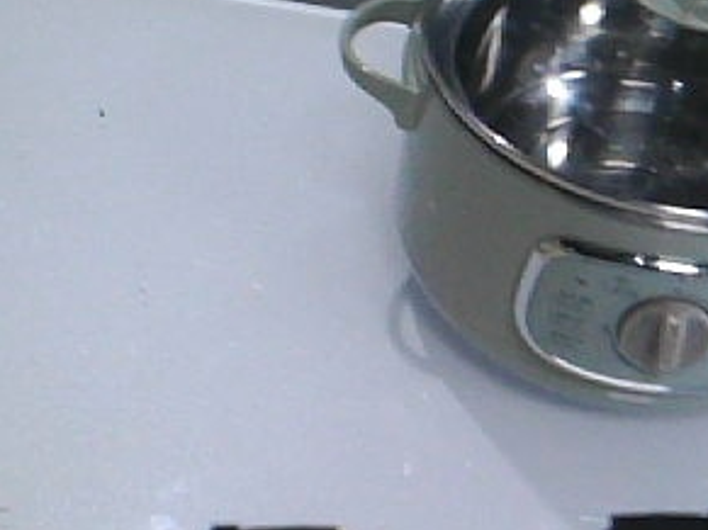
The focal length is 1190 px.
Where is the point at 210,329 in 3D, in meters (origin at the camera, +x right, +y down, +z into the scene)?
(-0.069, 0.031, 0.590)

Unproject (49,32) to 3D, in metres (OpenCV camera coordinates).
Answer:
(-0.182, -0.140, 0.748)

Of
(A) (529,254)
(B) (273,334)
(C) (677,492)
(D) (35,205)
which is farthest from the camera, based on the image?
(D) (35,205)

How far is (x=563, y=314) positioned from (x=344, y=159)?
22.6 centimetres

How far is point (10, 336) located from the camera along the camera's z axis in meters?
0.582

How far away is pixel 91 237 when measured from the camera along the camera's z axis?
63.0 centimetres

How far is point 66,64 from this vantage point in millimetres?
728

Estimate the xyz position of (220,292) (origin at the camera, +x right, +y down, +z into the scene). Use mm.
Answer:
(-66, 14, 606)

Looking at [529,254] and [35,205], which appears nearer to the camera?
[529,254]

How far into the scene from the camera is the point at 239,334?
1.928 ft

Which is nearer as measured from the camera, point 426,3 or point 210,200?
point 426,3

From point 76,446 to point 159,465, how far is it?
0.124ft

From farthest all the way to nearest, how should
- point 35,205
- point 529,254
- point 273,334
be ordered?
point 35,205
point 273,334
point 529,254

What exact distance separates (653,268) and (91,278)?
11.36 inches

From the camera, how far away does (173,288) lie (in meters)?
0.608

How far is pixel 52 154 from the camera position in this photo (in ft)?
2.210

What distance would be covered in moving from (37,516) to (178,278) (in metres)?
0.145

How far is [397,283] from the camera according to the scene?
24.17 inches

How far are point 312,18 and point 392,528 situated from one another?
376mm

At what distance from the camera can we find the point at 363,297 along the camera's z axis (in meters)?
0.606

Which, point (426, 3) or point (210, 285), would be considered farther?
point (210, 285)

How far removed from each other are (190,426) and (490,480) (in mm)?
137

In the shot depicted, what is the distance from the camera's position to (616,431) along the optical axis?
552mm
